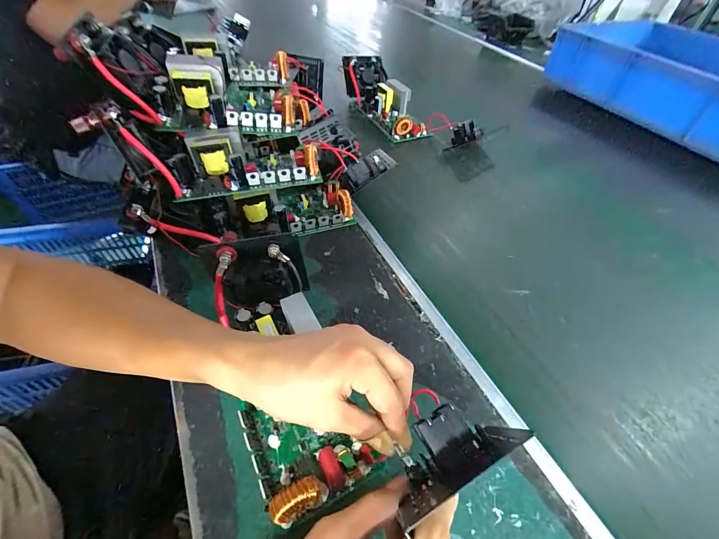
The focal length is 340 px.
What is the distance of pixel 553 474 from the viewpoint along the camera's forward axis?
0.951 feet

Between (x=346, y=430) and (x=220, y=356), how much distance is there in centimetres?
10.1

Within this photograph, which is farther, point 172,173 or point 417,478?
point 172,173

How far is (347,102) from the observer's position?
81.6 cm

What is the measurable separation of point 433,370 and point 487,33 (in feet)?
4.003

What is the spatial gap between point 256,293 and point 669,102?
0.866 metres

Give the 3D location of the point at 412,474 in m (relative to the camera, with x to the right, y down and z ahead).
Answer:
(0.038, 0.148, 0.244)

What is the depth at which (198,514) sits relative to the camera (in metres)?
0.265

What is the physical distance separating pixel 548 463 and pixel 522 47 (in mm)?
1260

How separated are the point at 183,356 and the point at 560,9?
4.499 ft

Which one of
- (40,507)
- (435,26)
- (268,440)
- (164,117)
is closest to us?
(268,440)

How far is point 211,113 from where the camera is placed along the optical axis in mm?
481

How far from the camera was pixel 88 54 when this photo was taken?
40.8cm

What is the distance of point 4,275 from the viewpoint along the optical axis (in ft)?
0.847

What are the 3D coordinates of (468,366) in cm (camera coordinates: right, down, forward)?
(11.5, 10.2, 35.8)

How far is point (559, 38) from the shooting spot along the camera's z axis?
80.2 cm

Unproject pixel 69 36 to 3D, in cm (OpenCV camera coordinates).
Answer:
(-33.8, -27.2, 39.7)

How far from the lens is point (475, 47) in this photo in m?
1.223

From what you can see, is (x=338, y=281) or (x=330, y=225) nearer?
(x=338, y=281)

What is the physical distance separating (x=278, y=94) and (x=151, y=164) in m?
0.209

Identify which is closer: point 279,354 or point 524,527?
point 279,354

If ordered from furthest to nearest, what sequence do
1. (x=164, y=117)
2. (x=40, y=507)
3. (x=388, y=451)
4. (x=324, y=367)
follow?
(x=164, y=117) > (x=40, y=507) > (x=388, y=451) > (x=324, y=367)

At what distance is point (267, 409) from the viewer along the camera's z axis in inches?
8.91
